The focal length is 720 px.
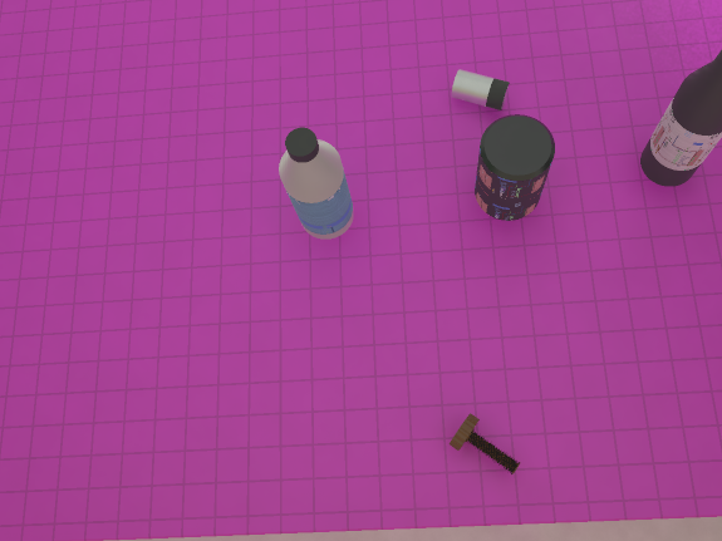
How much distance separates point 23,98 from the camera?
92.8 cm

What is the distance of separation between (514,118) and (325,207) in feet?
0.690

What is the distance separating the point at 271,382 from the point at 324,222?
0.181 metres

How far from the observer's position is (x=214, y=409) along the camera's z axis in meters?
0.776

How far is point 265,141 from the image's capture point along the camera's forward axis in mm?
874

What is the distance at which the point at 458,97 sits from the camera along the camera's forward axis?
85.0 cm

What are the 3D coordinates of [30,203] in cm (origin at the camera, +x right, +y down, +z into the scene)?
(-39.8, -8.0, 87.8)

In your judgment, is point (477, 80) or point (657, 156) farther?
point (477, 80)

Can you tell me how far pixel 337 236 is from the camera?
825 mm

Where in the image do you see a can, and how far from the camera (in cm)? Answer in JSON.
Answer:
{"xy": [512, 166], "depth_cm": 71.3}

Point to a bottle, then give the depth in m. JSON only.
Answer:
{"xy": [317, 185], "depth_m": 0.707}

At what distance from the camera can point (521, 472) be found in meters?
0.725

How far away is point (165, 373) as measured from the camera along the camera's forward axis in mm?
794

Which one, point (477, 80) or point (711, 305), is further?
point (477, 80)

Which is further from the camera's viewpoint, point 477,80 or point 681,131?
point 477,80

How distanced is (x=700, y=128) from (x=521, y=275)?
22.7 cm

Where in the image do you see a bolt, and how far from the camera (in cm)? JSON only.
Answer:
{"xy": [481, 444], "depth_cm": 71.5}

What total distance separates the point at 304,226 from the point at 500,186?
0.733 ft

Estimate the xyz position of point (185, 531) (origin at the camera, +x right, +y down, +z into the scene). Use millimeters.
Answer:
(-180, 268, 738)

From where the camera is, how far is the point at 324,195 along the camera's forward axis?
72.0cm
